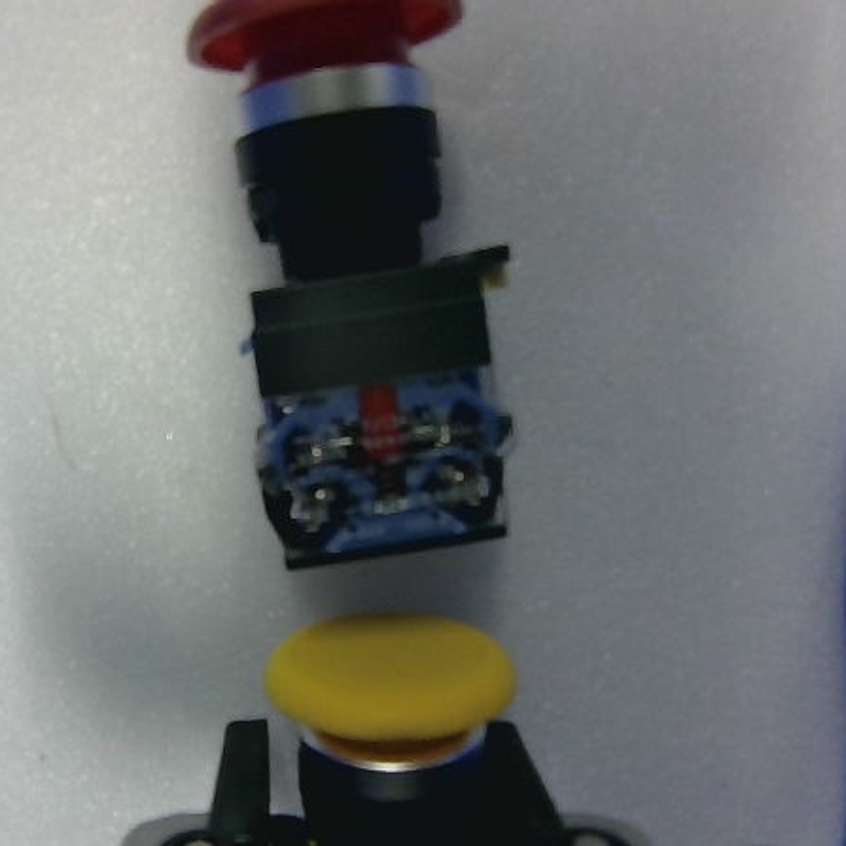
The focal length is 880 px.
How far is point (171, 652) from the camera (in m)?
0.158
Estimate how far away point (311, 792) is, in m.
0.128
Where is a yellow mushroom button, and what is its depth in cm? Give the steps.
Pixel: (362, 676)
Opposite edges: (267, 678), (513, 678)
Size in pixels = 513 − 267 = 246 px
True size ≈ 3.7 cm
Depth = focal length × true size ÷ size in pixels = 880 × 3.7 ÷ 246 = 13.2 cm
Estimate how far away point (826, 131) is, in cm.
14.5
